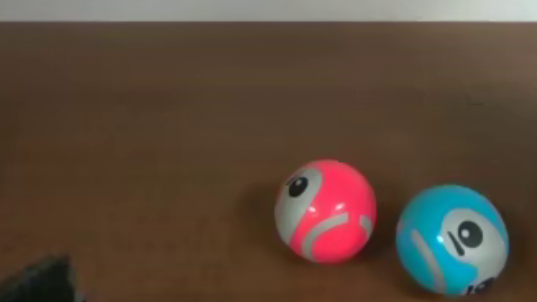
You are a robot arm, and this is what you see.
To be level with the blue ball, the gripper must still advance 136 mm.
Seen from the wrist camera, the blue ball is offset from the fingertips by 57 mm to the right.
